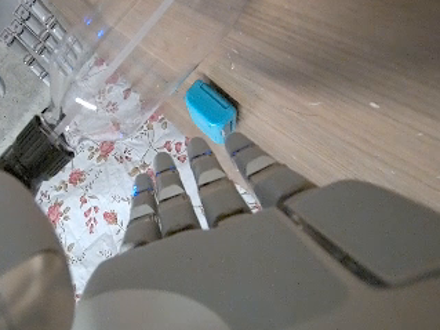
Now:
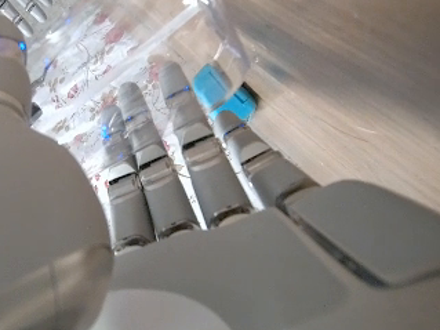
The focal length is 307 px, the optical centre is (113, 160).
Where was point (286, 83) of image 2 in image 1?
[258, 82]
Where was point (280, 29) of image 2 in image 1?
[248, 33]
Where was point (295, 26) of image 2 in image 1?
[258, 28]
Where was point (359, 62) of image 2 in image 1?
[301, 44]
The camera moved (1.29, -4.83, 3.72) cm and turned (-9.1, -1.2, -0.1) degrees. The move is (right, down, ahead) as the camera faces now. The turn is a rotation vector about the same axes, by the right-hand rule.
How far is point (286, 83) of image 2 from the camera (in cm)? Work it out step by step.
Same point in image 1: (258, 82)
Lens distortion: small, but non-square pixels can throw off triangulation
Estimated depth ≈ 18.3 cm
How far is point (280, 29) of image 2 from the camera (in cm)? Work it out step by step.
Same point in image 1: (248, 33)
Lens distortion: small, but non-square pixels can throw off triangulation
Estimated depth ≈ 14.3 cm
